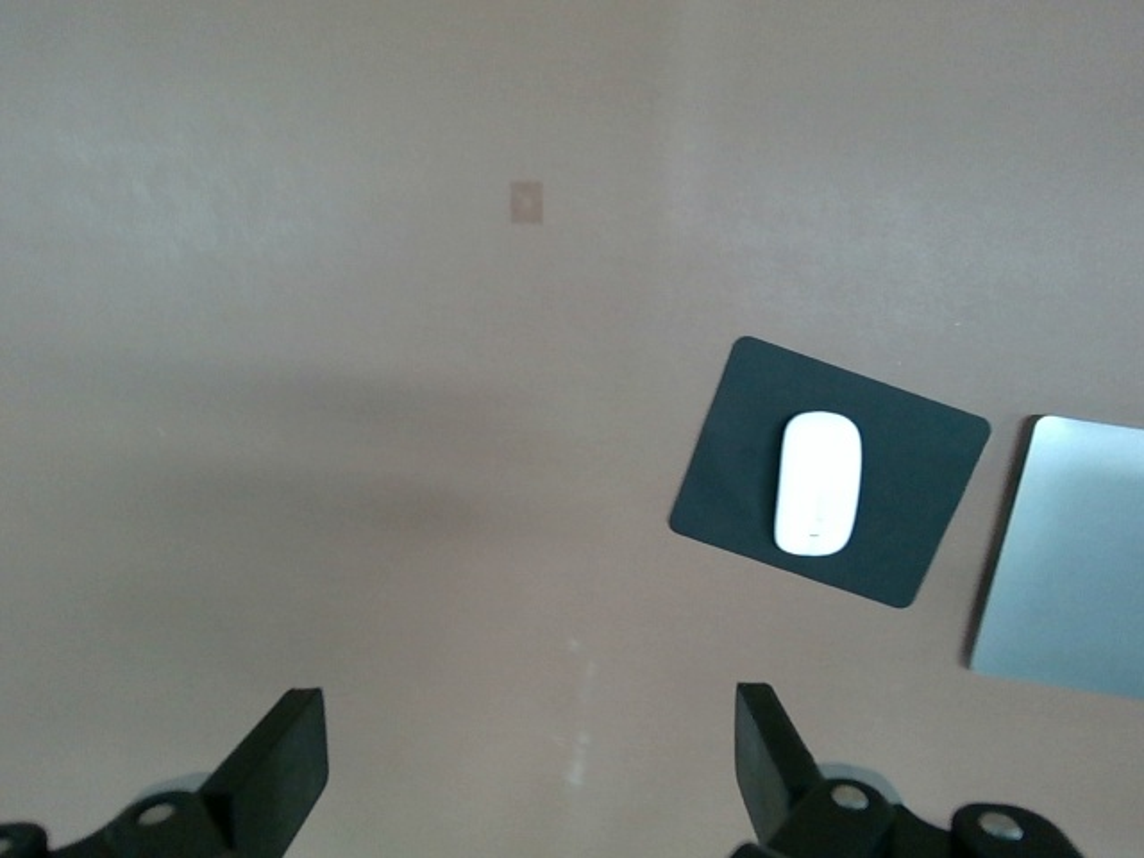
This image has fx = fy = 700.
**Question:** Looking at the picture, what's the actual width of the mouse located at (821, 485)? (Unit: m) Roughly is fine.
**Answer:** 0.06m

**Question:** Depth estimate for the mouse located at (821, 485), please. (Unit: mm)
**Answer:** 510mm

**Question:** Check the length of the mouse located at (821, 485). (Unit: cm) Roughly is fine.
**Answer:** 11cm

